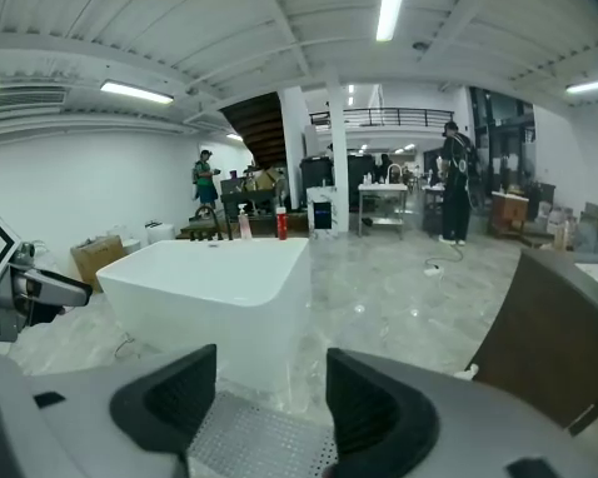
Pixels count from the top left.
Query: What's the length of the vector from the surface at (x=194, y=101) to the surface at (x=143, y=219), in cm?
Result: 255.5 cm
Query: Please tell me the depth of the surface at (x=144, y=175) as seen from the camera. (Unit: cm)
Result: 299.1 cm
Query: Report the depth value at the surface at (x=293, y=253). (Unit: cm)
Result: 101.9 cm
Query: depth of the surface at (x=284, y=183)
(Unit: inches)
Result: 148.9 in
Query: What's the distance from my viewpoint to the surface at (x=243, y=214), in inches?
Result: 48.6 in
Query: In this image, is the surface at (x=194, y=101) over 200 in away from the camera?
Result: No
